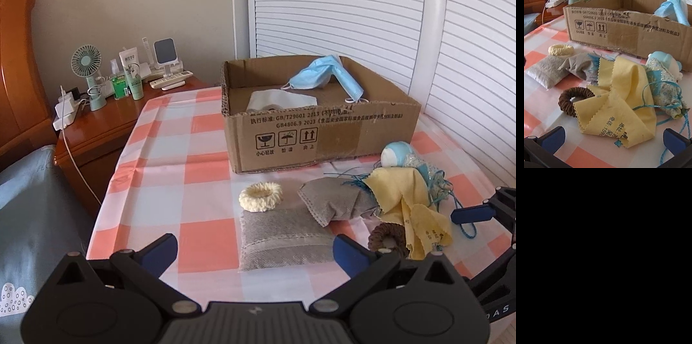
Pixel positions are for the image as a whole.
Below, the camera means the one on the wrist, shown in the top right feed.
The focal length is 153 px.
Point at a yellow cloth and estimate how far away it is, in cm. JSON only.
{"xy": [619, 108], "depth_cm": 15.5}
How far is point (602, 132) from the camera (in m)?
0.16
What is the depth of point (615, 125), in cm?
15.9
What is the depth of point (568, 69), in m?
0.21
